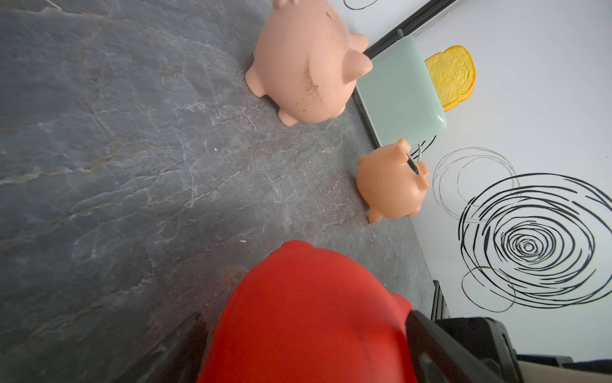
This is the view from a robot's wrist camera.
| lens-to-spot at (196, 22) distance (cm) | 19.8 |
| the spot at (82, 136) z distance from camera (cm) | 10.9 |
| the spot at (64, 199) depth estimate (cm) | 9.7 |
